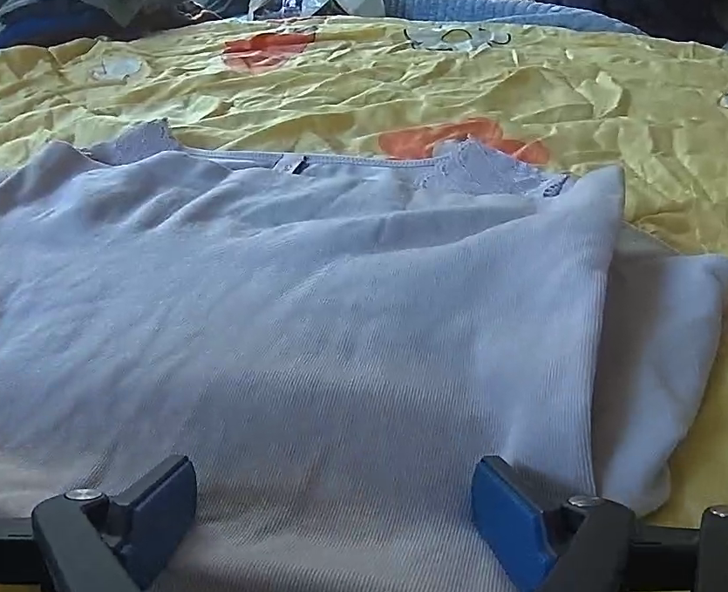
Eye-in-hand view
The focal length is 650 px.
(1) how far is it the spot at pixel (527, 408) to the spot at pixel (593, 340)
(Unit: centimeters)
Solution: 2.6 cm
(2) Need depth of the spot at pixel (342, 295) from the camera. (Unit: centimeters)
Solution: 21.8 cm
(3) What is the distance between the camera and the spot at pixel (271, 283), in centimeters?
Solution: 23.0 cm
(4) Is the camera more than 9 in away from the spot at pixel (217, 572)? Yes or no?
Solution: No
